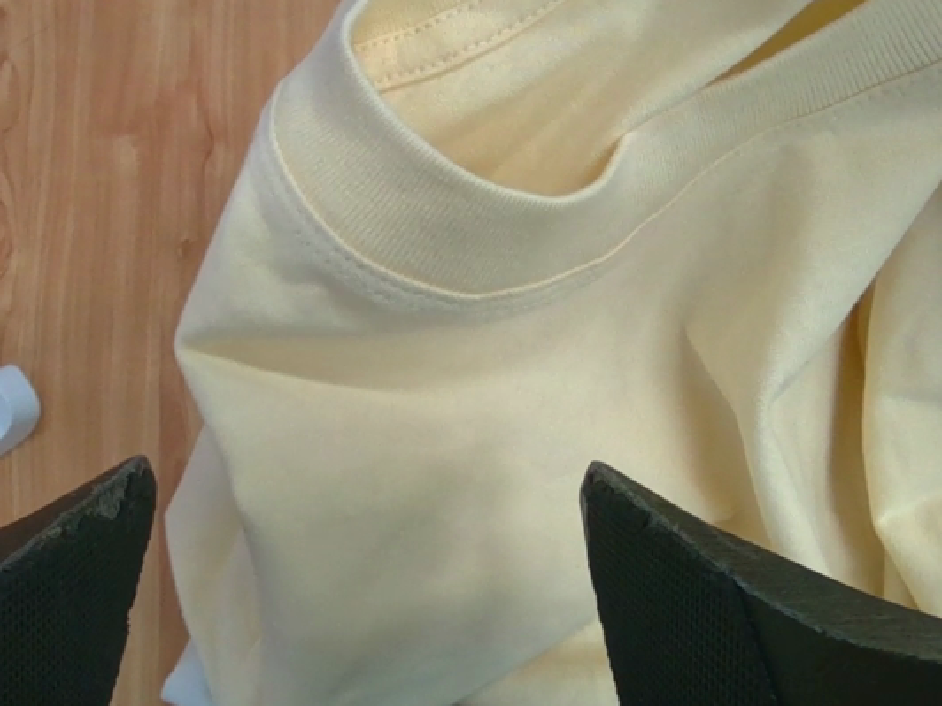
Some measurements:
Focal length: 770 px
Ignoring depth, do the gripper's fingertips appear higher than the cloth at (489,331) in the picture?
No.
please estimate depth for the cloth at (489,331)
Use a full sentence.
From where the picture was taken, the cloth at (489,331) is about 6.3 in away.
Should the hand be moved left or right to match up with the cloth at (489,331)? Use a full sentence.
The side of the gripper that the cloth at (489,331) is on is the right.
